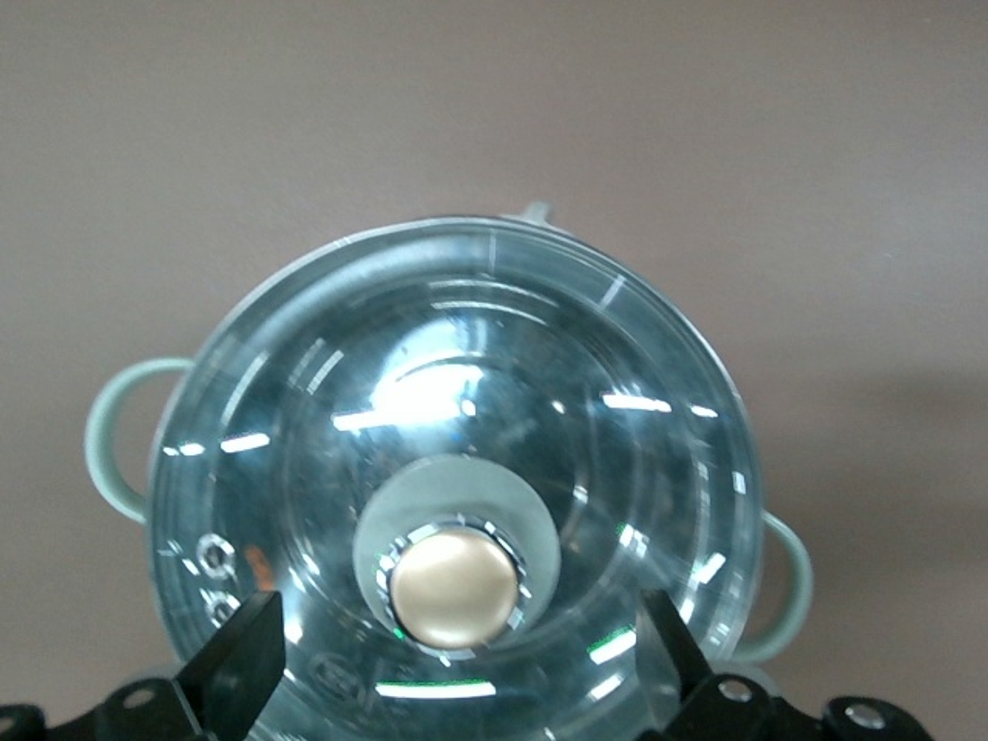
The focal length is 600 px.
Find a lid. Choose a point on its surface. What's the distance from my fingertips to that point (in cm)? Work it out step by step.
Where the fingertips would meet: at (461, 603), depth ≈ 16.4 cm
Lid: at (457, 497), depth ≈ 19.9 cm
Forward = object depth - fingertip depth = 19.9 - 16.4 = 3.5 cm
Right of the fingertips ≈ -0.3 cm
Down from the fingertips ≈ -2.2 cm
Distance = sqrt(forward^2 + right^2 + down^2) = sqrt(3.5^2 + (-0.3)^2 + (-2.2)^2) = 4.1 cm
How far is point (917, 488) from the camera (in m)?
0.388
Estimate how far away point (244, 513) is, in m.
0.247
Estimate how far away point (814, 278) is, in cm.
38.0
